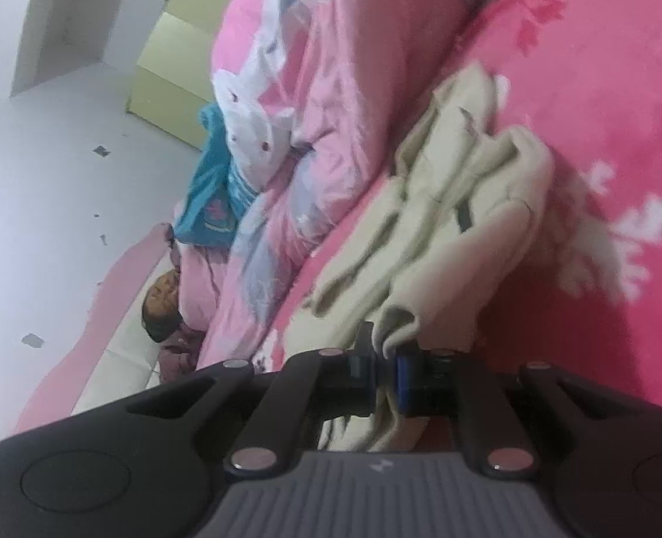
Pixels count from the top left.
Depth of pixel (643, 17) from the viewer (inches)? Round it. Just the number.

8

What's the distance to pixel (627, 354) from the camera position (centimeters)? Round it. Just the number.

14

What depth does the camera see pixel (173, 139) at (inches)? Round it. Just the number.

99

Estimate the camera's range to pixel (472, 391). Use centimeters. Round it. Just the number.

8

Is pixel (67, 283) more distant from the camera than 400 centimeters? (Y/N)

N.

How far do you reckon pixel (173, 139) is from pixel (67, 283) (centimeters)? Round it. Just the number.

130

